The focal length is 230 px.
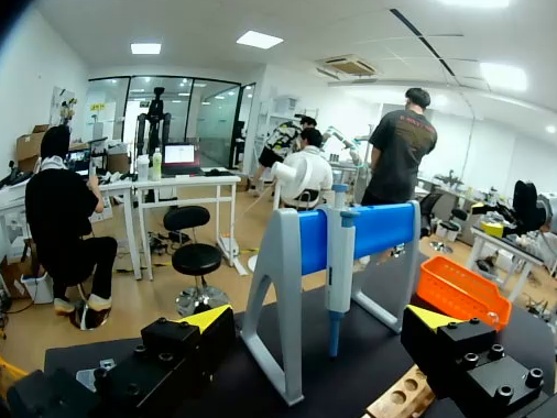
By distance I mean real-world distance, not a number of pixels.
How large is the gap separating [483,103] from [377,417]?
15.347ft

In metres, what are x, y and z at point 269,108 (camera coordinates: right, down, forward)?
(-0.241, -2.009, 4.381)

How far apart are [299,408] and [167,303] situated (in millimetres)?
1451

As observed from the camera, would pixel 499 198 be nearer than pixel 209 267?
No

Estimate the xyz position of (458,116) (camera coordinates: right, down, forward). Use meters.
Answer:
(3.948, -2.246, 3.839)

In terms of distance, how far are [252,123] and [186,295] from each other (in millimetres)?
4036

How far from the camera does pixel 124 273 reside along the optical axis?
5.186ft

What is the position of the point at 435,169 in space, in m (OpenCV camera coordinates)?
(3.597, -0.983, 4.512)

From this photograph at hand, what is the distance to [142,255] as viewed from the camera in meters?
1.867

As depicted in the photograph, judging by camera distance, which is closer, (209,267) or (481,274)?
(209,267)

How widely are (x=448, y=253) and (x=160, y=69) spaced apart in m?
6.619

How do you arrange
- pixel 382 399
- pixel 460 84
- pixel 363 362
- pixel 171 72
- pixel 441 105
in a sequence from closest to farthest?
1. pixel 382 399
2. pixel 363 362
3. pixel 460 84
4. pixel 441 105
5. pixel 171 72

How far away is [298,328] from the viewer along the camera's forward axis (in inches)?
9.60

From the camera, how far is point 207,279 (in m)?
1.728

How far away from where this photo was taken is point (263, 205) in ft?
11.817

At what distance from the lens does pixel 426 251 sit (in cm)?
254.4

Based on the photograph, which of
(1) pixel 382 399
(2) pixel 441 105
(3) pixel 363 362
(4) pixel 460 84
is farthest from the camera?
(2) pixel 441 105

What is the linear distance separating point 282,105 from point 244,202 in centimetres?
228.2

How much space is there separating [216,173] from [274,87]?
347.8cm

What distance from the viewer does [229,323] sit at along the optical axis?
96 millimetres

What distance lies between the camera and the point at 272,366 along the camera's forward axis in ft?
1.025

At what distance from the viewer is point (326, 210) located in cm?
25.4

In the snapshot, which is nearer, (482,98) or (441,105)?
(482,98)
